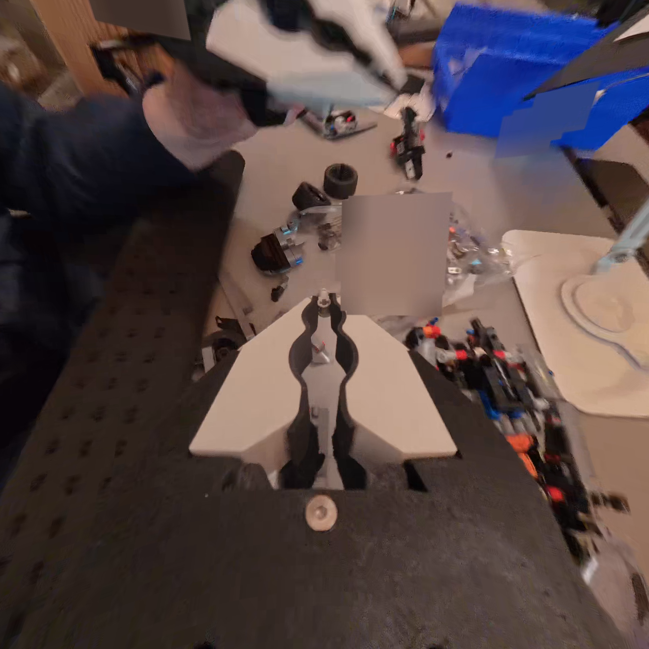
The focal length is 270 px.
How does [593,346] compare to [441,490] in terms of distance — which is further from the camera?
[593,346]

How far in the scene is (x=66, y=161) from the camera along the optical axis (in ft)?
0.914

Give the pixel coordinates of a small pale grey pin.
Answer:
(323,301)

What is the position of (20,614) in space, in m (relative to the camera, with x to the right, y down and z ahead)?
(-0.164, 0.156, 0.147)

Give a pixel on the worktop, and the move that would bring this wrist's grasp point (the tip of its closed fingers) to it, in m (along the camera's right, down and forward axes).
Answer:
(281, 168), offset (-0.061, -0.201, 0.225)

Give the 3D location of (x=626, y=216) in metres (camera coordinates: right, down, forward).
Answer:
(0.428, -0.153, 0.386)

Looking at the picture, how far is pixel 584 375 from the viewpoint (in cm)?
26.1

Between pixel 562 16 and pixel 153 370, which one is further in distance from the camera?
pixel 562 16

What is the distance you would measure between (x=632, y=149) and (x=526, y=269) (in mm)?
416

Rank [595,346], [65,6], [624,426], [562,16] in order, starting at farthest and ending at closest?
[562,16] > [65,6] > [595,346] > [624,426]

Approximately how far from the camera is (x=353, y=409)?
7.4 centimetres

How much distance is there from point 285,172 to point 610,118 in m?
0.504

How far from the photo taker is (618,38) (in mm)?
301

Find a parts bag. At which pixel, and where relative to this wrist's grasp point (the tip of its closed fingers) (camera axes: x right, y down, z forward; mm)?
(471, 253), offset (140, -54, 108)

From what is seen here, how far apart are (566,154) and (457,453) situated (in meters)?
0.621

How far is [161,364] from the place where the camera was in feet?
0.703

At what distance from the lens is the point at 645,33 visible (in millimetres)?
273

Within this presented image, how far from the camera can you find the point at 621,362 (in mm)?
270

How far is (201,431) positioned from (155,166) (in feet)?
1.011

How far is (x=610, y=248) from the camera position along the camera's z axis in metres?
0.313

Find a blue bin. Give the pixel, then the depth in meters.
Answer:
(519, 59), 0.362 meters
